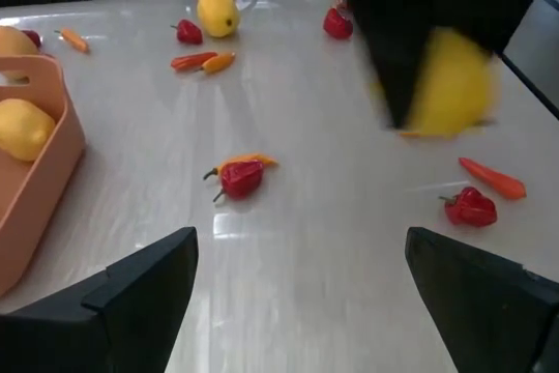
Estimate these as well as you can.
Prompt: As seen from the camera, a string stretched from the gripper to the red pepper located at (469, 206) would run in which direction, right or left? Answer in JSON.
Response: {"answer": "right"}

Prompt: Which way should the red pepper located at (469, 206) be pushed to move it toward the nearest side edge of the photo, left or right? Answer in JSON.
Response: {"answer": "right"}

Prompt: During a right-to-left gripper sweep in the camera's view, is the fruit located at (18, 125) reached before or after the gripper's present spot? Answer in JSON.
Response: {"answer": "after"}

